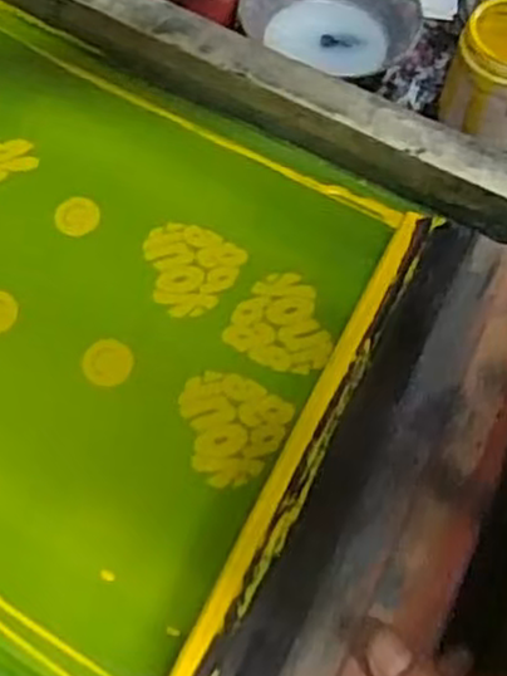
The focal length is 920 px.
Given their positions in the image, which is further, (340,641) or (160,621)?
(160,621)

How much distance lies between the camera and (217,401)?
1.614ft

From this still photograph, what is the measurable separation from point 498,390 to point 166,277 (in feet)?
0.65

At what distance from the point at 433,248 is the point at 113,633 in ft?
0.79

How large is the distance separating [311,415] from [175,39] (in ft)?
0.86

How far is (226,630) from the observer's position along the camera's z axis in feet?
1.29

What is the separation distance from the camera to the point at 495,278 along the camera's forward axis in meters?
0.47

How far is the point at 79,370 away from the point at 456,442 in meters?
0.20

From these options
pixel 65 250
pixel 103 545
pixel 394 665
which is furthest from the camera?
pixel 65 250

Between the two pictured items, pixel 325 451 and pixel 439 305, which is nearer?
pixel 325 451

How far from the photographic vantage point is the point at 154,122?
1.893ft

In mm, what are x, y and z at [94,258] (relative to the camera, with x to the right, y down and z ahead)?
(-91, -46, 533)

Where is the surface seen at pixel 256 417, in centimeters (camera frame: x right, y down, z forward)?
(0.2, 4.0, 48.8)

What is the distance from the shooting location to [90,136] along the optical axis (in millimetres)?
571

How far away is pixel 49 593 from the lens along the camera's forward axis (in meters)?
0.45

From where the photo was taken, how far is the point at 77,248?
1.760ft

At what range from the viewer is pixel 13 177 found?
55.4 centimetres

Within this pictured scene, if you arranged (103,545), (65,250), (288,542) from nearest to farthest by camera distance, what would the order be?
(288,542), (103,545), (65,250)

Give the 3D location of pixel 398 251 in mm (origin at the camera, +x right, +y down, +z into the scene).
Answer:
(76, -45, 482)

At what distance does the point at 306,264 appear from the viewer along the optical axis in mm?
531

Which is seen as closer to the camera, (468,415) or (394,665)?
(394,665)

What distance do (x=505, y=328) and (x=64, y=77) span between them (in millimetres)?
330

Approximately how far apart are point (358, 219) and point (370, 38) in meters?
0.32
